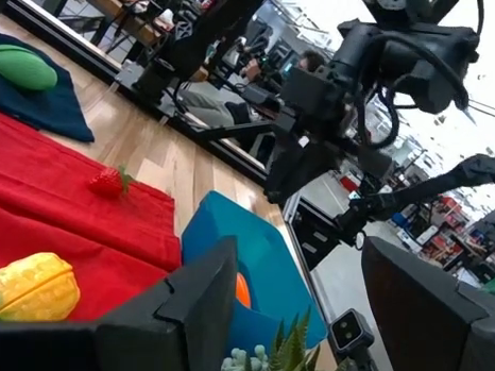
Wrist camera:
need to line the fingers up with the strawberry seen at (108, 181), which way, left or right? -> Should be left.
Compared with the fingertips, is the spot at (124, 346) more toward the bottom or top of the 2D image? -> The spot at (124, 346) is nearer the bottom of the 2D image than the fingertips.
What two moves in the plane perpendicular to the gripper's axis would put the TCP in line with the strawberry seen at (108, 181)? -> Aligning the claw with the strawberry seen at (108, 181) in the gripper's frame takes 0.197 m to the left and 0.062 m down.
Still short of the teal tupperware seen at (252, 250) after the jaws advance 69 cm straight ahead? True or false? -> False.
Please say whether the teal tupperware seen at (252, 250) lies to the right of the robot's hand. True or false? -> False.
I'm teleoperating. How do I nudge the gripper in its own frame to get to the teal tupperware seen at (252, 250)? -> You'd move 0.043 m to the left, 0.184 m down and 0.333 m forward.
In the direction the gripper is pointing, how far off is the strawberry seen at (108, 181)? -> Around 0.269 m to go.
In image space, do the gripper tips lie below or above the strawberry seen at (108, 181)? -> In the 2D image, the gripper tips are below the strawberry seen at (108, 181).
